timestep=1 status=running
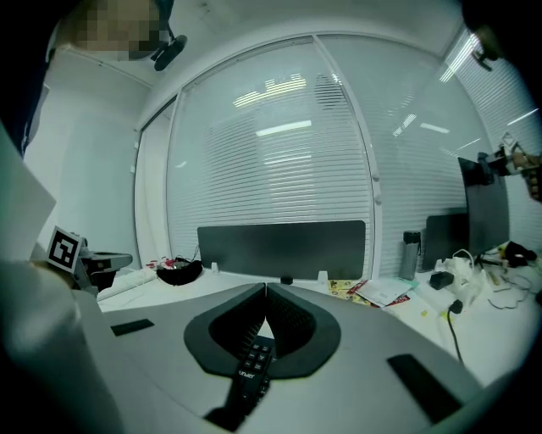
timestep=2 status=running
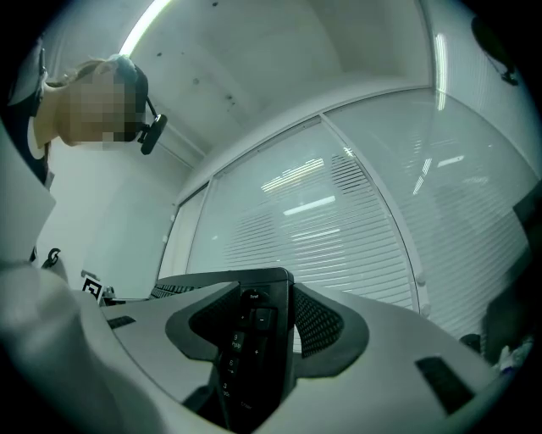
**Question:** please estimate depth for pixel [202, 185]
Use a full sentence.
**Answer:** The range from the camera to pixel [202, 185] is 1.379 m.

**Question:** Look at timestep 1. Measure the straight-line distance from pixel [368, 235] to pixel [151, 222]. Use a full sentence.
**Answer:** The distance of pixel [368, 235] from pixel [151, 222] is about 1.628 m.

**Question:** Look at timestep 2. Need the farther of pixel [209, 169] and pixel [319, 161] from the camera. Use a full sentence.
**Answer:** Comparing pixel [319, 161] and pixel [209, 169], the more distant object is pixel [209, 169].

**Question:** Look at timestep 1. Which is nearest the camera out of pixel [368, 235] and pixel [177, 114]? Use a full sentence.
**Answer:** In the comparison between pixel [368, 235] and pixel [177, 114], the closer to the camera is pixel [368, 235].

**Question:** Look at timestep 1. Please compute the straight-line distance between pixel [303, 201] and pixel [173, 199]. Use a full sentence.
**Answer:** The 3D distance between pixel [303, 201] and pixel [173, 199] comes to 0.846 m.

